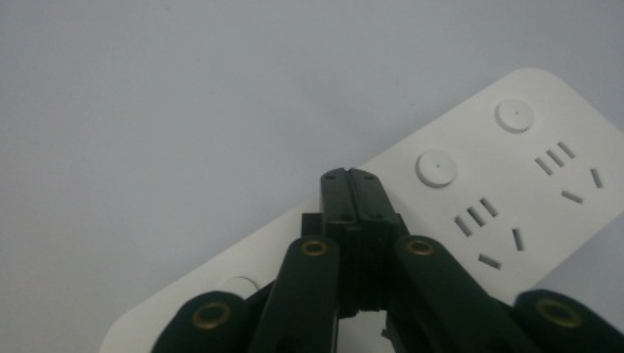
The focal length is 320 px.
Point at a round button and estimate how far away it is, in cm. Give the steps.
Position in the image: (437, 168)
Edge pixels: (415, 169), (455, 169)
Span in pixels = 455 - 415 = 40 px
Actual span: about 1.5 cm
Distance = focal length * actual span / span in pixels = 320 * 1.5 / 40 = 12.0 cm
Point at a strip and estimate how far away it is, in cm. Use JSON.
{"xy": [532, 214], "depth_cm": 11.3}
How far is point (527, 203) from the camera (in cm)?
11.5
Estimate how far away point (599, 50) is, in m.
0.181
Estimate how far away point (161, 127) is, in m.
0.158
